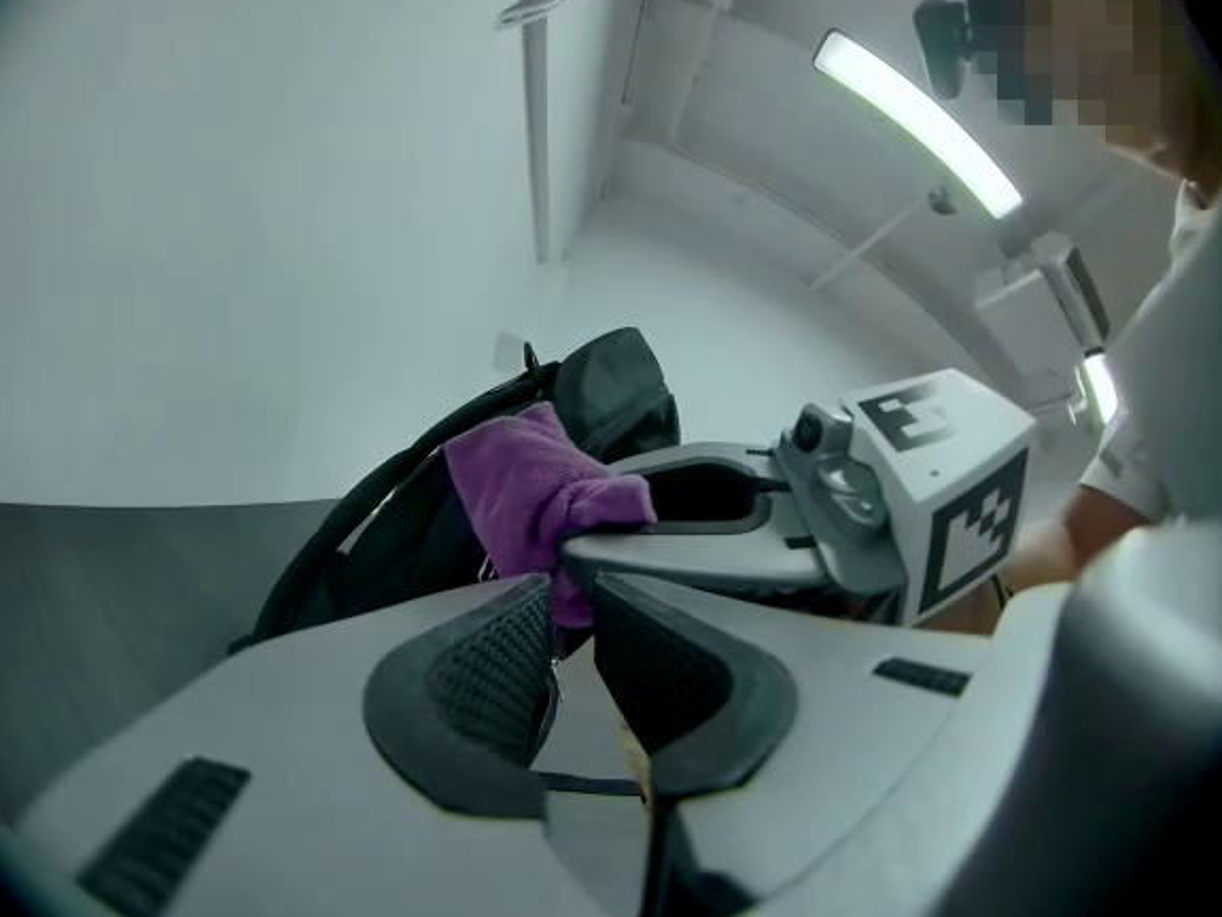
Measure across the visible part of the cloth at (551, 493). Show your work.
Real size ≈ 6.5 cm
Edge pixels: (492, 566), (584, 454)
Apparent size = √((584 − 492)² + (566 − 454)²) = 145 px
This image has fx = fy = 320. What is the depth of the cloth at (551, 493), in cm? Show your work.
Depth = focal length × real size ÷ apparent size = 320 × 6.5 ÷ 145 = 14.3 cm
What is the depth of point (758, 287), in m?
1.970
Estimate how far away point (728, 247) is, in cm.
201.6
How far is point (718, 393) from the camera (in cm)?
183.5
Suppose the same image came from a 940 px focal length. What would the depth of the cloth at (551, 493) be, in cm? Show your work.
Depth = focal length × real size ÷ apparent size = 940 × 6.5 ÷ 145 = 42.1 cm
